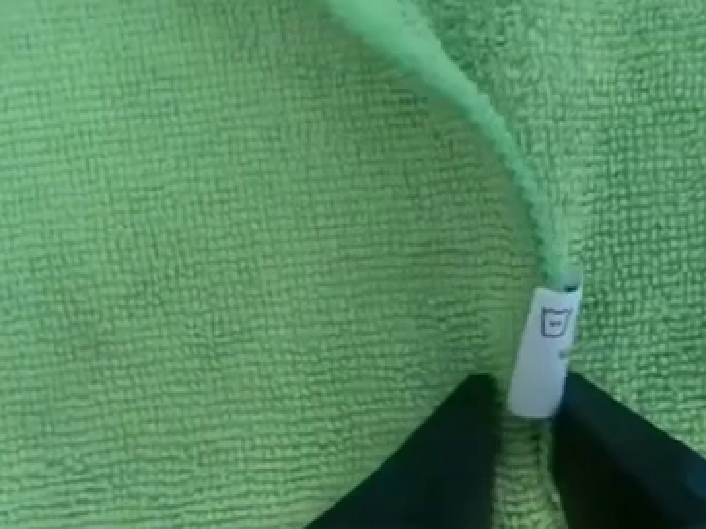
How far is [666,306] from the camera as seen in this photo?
90 mm

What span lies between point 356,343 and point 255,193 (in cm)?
2.8

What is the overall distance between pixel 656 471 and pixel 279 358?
5.9 cm

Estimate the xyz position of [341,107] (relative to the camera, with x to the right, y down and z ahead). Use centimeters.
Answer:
(-0.1, -2.4, 10.2)

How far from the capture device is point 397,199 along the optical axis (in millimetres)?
100

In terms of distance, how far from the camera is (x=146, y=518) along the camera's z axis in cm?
10.6

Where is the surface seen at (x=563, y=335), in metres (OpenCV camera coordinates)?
(0.031, 0.010, 0.088)

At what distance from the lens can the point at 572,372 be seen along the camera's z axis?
0.095 m

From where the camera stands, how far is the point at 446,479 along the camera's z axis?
0.216 ft

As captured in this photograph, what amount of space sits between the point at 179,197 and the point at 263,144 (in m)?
0.016

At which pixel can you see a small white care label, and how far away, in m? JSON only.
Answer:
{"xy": [551, 347], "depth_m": 0.088}

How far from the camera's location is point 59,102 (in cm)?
11.0

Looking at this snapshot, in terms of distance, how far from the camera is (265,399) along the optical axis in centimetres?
10.2

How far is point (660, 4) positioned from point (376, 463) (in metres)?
0.084

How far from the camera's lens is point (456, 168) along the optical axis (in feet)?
0.324
